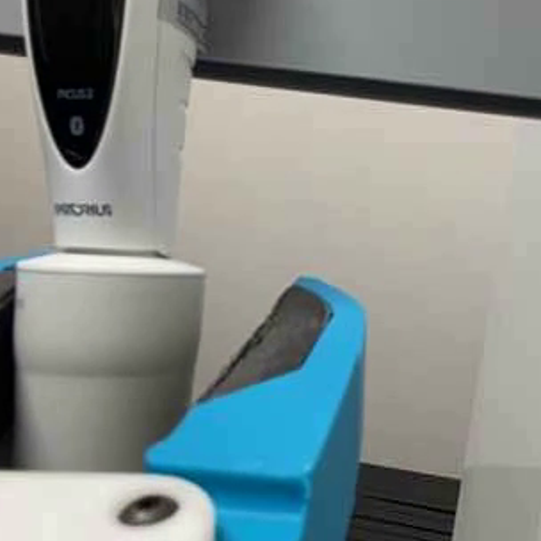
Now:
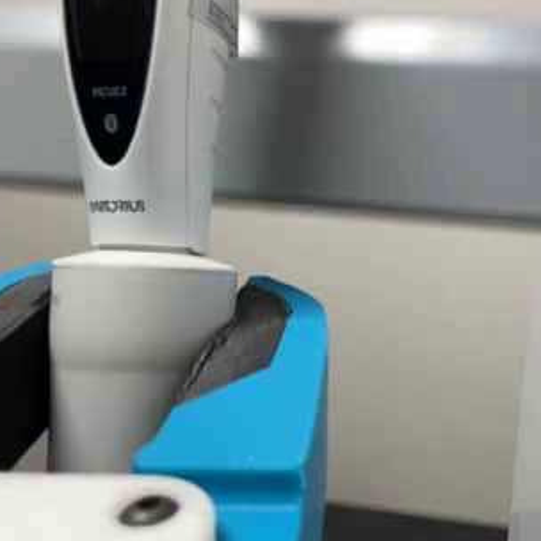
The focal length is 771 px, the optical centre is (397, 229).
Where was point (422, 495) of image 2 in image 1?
[376, 449]
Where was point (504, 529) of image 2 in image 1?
[457, 481]
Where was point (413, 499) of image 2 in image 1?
[367, 452]
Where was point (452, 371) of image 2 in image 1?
[414, 327]
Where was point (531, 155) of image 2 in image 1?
[521, 31]
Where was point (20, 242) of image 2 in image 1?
out of view
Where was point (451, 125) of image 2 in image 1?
out of view
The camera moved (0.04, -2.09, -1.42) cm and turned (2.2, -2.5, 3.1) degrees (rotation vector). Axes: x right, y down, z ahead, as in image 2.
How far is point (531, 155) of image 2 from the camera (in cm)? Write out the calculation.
In image 1: (521, 31)
Lens distortion: small
Without the rotation = (521, 31) rotated by (-2.2, 2.5, -3.1) degrees = (544, 54)
Disparity in y = 54 - 155 = -101 px
Pixels from centre = 54 - 229 = -175 px
Depth = (focal length * move down - pixels from centre * move ahead) / disparity = (771 * (-2.09) - (-175) * (-1.42)) / (-101) = (-1611.39 - 248.5) / (-101) = -1859.89 / (-101) = 18.4 cm
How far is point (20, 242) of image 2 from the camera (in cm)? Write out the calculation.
In image 1: out of view, so can't triangulate
Depth ≈ 105.6 cm
